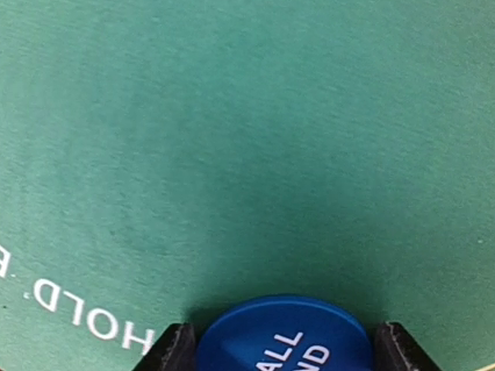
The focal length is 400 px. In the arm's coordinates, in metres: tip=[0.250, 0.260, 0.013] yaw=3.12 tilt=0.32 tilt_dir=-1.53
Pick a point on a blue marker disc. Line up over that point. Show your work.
Blue marker disc: at (282, 368)
Going straight down, the gripper lands at: (285, 347)
Offset right in the picture ≈ 0.000 m
Offset up in the picture ≈ -0.003 m
Picture right, in the arm's axes = (cos(yaw), sin(yaw)) = (cos(3.12), sin(3.12)) = (-1.000, 0.022)
Picture up, in the arm's axes = (-sin(yaw), cos(yaw)) = (-0.022, -1.000)
Move = offset right × picture right + offset up × picture up = 0.000 × (-1.000, 0.022) + (-0.003) × (-0.022, -1.000) = (0.000, 0.003) m
Target = tip + move = (0.250, 0.260) + (0.000, 0.003) = (0.250, 0.263) m
Length of the move = √(0.000² + 0.003²) = 0.003 m
Lined up before the move (within 0.02 m)? 0.003 < 0.02, so yes
